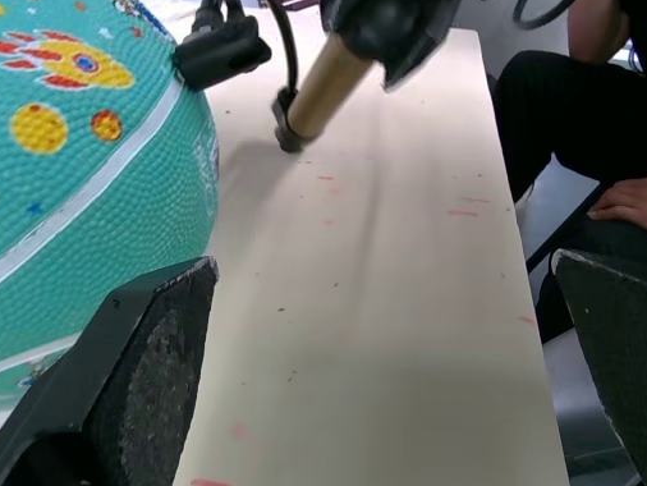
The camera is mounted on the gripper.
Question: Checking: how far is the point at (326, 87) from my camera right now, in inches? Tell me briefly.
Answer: About 11.7 inches from the camera.

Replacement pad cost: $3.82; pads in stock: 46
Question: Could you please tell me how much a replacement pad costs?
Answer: It costs $3.82.

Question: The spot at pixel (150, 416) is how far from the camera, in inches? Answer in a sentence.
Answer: It's roughly 2.7 inches from the lens.

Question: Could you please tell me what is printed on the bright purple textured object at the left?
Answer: The textured object at the left is actually teal rather than purple, and it has a rocket and round shapes printed on it.

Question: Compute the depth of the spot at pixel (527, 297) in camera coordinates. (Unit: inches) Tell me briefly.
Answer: 11.1 inches or so.

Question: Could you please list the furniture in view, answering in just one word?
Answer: Table

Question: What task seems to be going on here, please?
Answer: A gripper seems to be working near a teal patterned object, with a tan cylinder held by black equipment close by.

